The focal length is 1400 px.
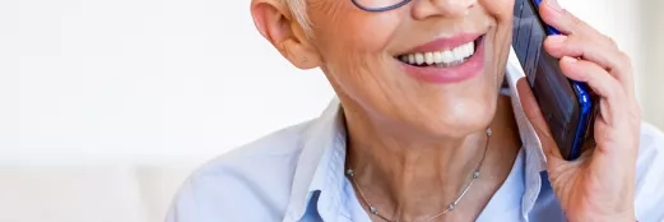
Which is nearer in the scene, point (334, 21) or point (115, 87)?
point (334, 21)

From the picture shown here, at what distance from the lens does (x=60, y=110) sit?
4.53 m

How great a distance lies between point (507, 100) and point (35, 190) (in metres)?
3.02

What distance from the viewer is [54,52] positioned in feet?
14.8

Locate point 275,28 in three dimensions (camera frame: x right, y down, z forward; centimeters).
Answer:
(-6, -8, 142)

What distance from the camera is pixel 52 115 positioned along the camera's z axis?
4522 mm

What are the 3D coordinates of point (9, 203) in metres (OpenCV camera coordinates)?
(-0.96, 0.27, 4.13)

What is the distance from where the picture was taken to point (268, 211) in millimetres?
1379

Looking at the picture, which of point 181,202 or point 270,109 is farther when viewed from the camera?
point 270,109

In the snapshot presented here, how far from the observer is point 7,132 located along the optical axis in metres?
4.47

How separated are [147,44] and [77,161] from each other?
0.45 m

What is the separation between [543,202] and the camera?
133 centimetres

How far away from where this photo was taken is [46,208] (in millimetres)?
4168

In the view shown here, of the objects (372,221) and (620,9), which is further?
(620,9)

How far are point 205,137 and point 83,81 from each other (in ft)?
1.49

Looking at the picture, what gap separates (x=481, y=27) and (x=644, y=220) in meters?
0.23

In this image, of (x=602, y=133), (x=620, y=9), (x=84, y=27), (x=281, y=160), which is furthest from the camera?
(x=620, y=9)

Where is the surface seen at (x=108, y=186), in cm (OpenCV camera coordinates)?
(-69, 23, 429)

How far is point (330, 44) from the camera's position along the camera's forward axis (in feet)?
4.40

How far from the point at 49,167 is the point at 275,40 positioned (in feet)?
9.90

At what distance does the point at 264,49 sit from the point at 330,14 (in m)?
3.44

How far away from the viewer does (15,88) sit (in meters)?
4.47

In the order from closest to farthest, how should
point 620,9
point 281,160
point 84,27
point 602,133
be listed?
1. point 602,133
2. point 281,160
3. point 84,27
4. point 620,9
